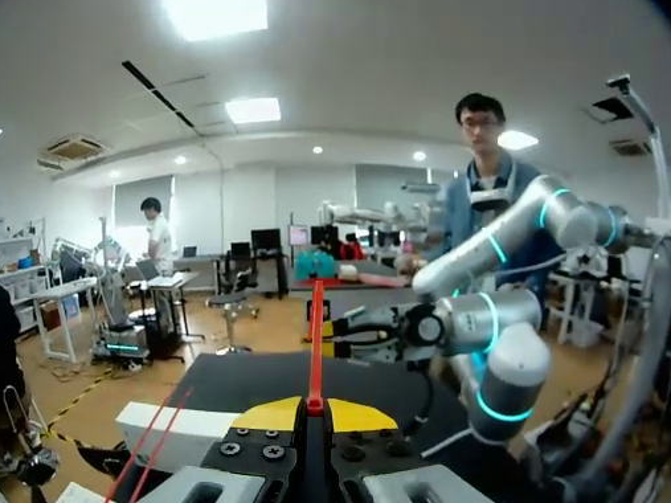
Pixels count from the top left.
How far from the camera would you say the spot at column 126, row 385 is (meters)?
1.619 meters
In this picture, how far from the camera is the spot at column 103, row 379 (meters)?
1.619 meters
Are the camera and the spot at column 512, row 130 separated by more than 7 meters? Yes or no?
No
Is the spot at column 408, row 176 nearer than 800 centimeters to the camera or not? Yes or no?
Yes
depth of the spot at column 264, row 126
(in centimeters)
346.0 centimeters
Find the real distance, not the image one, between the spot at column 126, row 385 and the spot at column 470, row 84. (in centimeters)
416.8 centimeters
